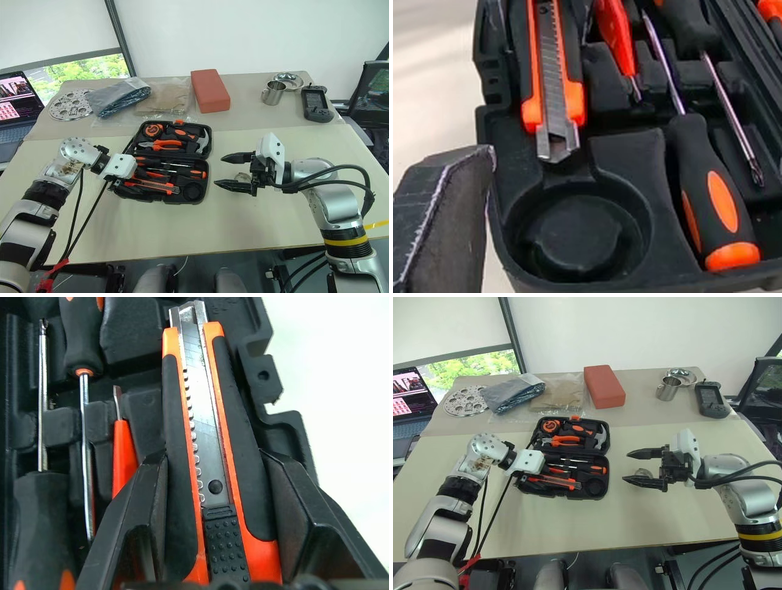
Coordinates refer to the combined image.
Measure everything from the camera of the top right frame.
Q: If I'm looking through this camera, how far away is the thin orange screwdriver near (613, 19)? [cm]
A: Around 30.9 centimetres.
Q: depth from camera for the surface at (505, 86)
[cm]
A: Around 26.7 centimetres.
Q: checking depth order, the surface at (508, 164) or the surface at (418, 202) nearer the camera?
A: The surface at (418, 202).
Q: What depth does the camera see the surface at (605, 219) at? [cm]
A: Around 23.0 centimetres.
Q: Is the surface at (591, 163) more distant from the camera than 10 centimetres? Yes or no?
A: Yes.
Q: please estimate depth for the surface at (722, 60)
[cm]
A: Around 30.0 centimetres.
Q: Give the depth of the surface at (726, 21) relative to the camera. [cm]
A: Around 30.5 centimetres.
